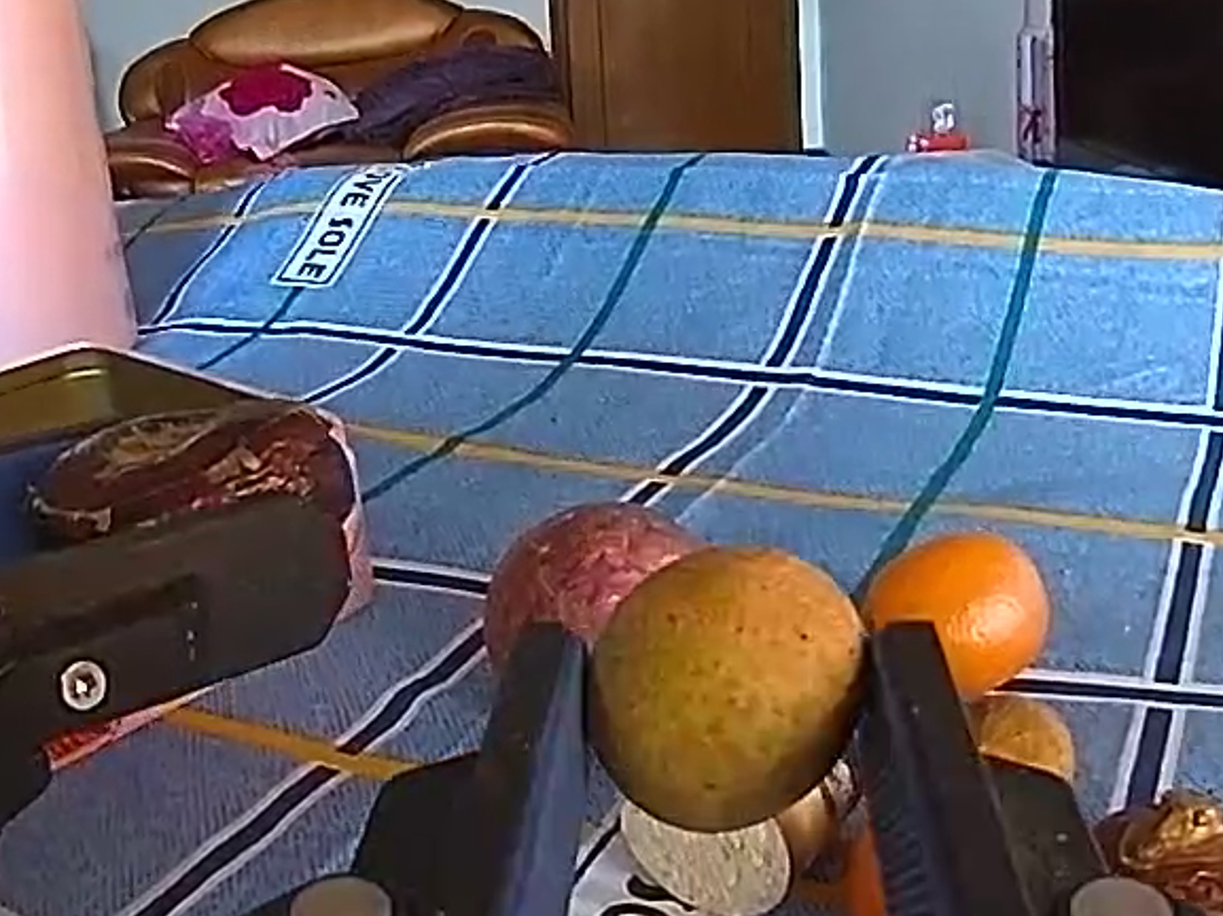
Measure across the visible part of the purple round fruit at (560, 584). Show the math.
Actual size ≈ 4.3 cm
Edge pixels: (486, 651), (644, 510)
Size in the image = √((644 − 486)² + (651 − 510)²) = 212 px
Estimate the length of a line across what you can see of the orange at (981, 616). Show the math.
Actual size ≈ 3.7 cm
Edge pixels: (904, 551), (1034, 660)
Size in the image = √((1034 − 904)² + (660 − 551)²) = 170 px
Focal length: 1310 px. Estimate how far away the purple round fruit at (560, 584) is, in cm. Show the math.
Depth = focal length × actual size / size in the image = 1310 × 4.3 / 212 = 26.6 cm
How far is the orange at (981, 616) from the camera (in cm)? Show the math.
Depth = focal length × actual size / size in the image = 1310 × 3.7 / 170 = 28.5 cm
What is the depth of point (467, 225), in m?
0.565
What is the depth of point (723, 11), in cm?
460.8
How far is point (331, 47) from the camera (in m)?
3.823
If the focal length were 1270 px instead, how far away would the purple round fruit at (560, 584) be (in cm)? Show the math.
Depth = focal length × actual size / size in the image = 1270 × 4.3 / 212 = 25.8 cm
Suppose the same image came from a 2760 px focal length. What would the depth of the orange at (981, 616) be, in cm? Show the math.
Depth = focal length × actual size / size in the image = 2760 × 3.7 / 170 = 60.1 cm
